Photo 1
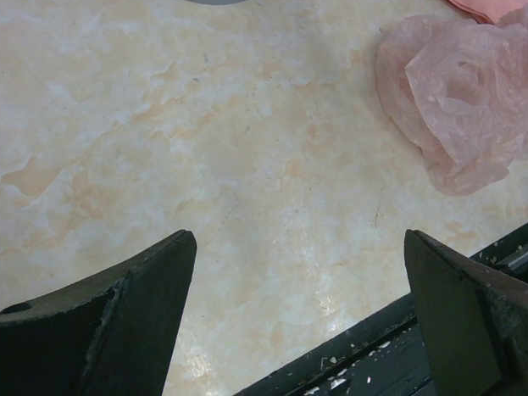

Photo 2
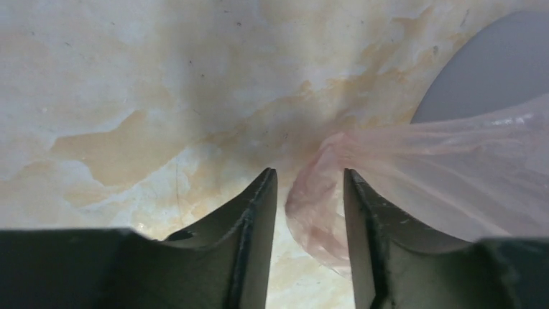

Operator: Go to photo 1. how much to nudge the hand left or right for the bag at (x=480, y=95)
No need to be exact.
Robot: right: 193 millimeters
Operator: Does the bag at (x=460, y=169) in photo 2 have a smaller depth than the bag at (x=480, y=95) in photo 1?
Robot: yes
